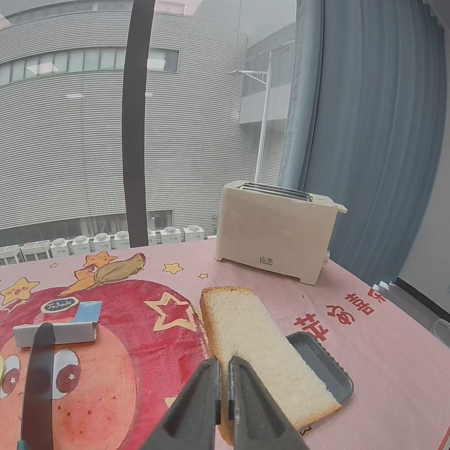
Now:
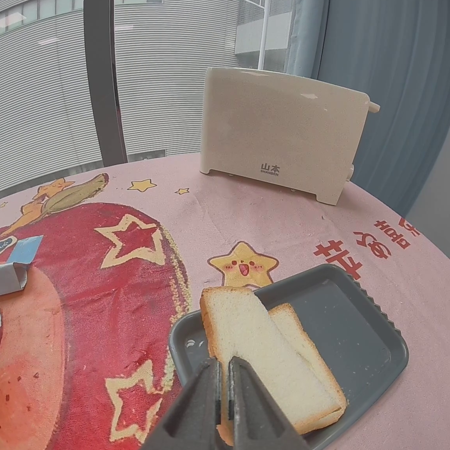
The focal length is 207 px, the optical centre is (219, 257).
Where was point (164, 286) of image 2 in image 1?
[197, 344]
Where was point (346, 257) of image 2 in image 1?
[317, 325]
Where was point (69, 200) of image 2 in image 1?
[117, 274]
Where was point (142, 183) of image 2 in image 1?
[173, 266]
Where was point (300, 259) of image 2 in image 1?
[284, 328]
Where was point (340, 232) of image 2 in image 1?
[315, 307]
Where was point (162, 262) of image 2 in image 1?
[194, 329]
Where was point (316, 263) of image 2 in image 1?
[294, 331]
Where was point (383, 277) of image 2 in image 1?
[344, 338]
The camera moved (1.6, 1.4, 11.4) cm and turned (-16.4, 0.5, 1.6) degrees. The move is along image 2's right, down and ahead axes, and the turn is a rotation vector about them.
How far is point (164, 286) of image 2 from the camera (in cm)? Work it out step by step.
In image 1: (197, 344)
Lens distortion: too large to triangulate
Estimated depth ≈ 16.3 cm
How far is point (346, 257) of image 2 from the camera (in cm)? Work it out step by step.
In image 1: (317, 325)
Lens distortion: too large to triangulate
Estimated depth ≈ 20.4 cm
